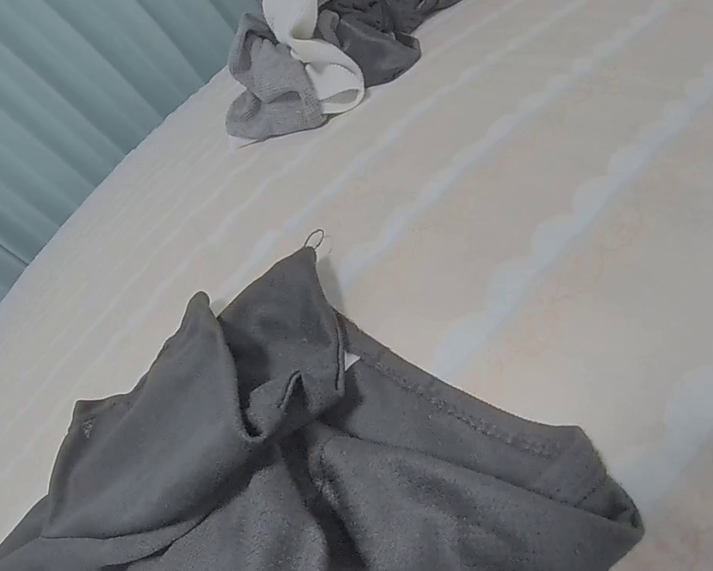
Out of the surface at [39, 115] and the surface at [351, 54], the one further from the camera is the surface at [39, 115].
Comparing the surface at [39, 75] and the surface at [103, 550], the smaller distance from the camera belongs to the surface at [103, 550].
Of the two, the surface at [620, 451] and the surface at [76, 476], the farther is the surface at [76, 476].
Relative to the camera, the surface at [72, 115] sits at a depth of 125.0 centimeters.
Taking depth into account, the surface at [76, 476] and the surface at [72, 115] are 155.6 centimeters apart.
